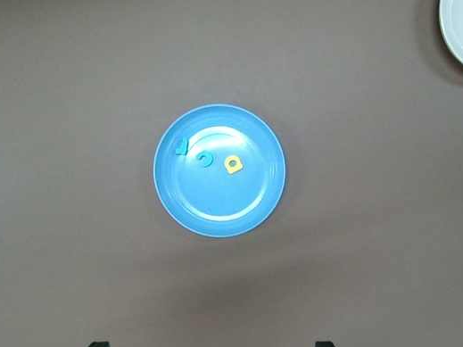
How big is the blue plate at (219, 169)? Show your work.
True span ≈ 19.9 cm
Edges: (219, 104), (219, 236)
Span in pixels = 236 − 104 = 132 px
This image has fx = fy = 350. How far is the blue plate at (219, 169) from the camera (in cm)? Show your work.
Distance from the camera = focal length × true span / span in pixels = 350 × 19.9 / 132 = 52.8 cm
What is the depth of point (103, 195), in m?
0.548
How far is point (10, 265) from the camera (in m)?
0.566
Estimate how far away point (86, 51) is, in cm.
51.2
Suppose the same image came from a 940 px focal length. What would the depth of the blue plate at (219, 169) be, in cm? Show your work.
Distance from the camera = focal length × true span / span in pixels = 940 × 19.9 / 132 = 141.7 cm
